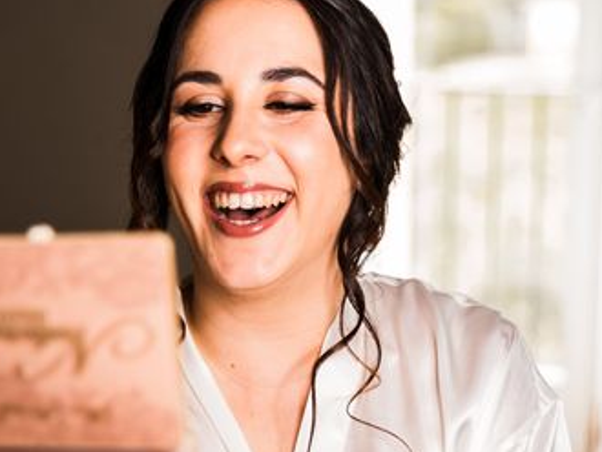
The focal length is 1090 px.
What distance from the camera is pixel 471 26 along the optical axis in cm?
518

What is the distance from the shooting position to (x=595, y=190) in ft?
10.7

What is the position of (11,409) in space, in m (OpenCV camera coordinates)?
(-0.14, 0.09, 0.52)

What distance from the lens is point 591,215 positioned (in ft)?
10.8

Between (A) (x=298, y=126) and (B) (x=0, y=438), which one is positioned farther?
(A) (x=298, y=126)

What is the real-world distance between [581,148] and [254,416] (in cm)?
248

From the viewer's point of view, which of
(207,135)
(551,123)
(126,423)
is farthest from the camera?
(551,123)

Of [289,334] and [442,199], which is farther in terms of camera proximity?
[442,199]

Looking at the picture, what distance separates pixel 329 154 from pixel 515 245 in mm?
4053

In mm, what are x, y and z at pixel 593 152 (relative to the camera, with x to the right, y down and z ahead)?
(865, -219, 3252)

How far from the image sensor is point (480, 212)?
4.89 meters

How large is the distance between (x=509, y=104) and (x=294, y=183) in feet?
13.2

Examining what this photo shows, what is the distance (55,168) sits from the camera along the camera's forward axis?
151 inches

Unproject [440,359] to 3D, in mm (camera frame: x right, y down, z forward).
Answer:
(129, 124, 1013)

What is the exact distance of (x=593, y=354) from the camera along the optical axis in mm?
3367

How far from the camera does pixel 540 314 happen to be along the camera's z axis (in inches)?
192

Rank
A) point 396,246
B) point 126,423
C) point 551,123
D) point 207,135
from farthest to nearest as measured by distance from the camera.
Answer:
point 551,123, point 396,246, point 207,135, point 126,423

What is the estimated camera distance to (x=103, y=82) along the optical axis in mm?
3745

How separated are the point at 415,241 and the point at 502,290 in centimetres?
59

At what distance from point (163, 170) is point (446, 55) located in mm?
4423

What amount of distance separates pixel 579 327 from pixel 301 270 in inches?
101

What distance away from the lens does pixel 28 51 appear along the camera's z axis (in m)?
3.84

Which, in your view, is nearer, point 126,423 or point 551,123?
point 126,423
